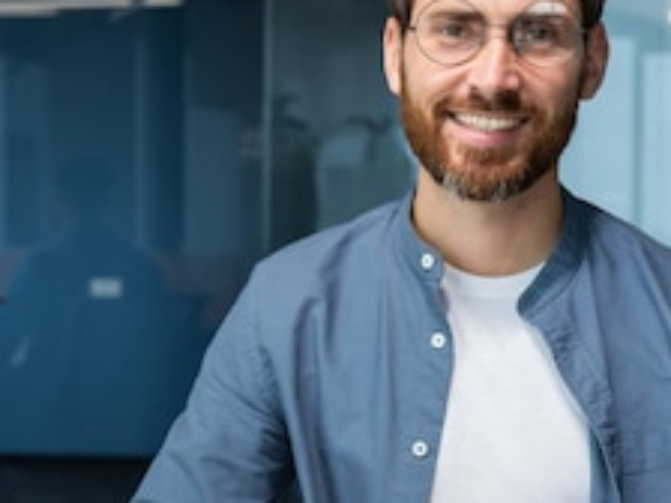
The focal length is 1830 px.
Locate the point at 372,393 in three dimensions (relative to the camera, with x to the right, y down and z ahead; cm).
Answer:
(4, 16, 202)

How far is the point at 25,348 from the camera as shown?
523cm

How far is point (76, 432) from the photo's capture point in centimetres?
517

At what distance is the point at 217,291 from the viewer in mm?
5036

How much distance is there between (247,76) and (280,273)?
2.94 m

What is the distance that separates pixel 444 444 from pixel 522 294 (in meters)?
0.19

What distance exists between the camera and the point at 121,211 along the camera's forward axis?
16.9 ft

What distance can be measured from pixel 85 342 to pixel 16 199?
45 cm

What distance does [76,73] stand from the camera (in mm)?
5149

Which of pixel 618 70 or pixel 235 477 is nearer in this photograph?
pixel 235 477

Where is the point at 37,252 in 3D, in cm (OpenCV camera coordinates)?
(-84, 0, 519)

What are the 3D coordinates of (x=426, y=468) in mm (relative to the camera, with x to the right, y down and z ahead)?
(98, 233, 1958)

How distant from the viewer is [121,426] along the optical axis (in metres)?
5.14

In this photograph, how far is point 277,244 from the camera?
4.97 meters

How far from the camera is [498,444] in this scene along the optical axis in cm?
197

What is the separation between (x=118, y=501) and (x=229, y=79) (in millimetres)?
1212

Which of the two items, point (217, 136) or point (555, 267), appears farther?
point (217, 136)

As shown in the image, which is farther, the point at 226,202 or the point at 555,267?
the point at 226,202

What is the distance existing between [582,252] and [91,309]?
3.25 meters

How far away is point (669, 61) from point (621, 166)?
0.27m

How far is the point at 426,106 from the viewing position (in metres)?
2.02
